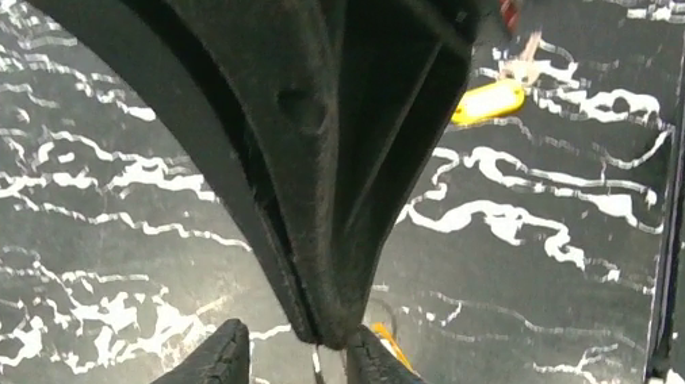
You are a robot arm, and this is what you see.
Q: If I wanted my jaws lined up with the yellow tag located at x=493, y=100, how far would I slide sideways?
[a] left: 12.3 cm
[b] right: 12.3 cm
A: b
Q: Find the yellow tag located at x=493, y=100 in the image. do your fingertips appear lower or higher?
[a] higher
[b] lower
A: b
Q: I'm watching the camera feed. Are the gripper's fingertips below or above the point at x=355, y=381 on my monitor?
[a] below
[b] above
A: b
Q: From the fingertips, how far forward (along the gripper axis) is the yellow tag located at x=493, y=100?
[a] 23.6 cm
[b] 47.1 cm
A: a
